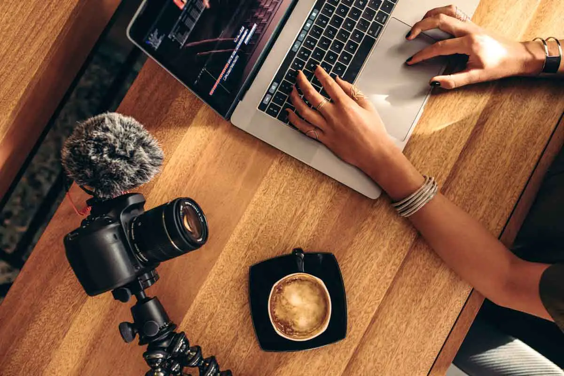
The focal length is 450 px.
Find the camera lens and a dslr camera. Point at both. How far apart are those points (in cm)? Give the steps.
Camera lens: pixel (169, 231), depth ≈ 50.7 cm
Dslr camera: pixel (131, 240), depth ≈ 53.5 cm
Offset across the image ≈ 5.4 cm
Depth offset = 53.5 − 50.7 = 2.8 cm
Straight-line distance = √(offset across the image² + depth offset²) = √(5.4² + 2.8²) = 6.1 cm
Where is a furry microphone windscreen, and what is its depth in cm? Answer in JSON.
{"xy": [112, 154], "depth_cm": 50.7}
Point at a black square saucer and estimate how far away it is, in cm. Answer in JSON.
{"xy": [285, 268], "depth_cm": 61.5}
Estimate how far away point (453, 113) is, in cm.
65.8
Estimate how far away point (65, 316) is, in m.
0.615
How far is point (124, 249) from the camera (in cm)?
52.0
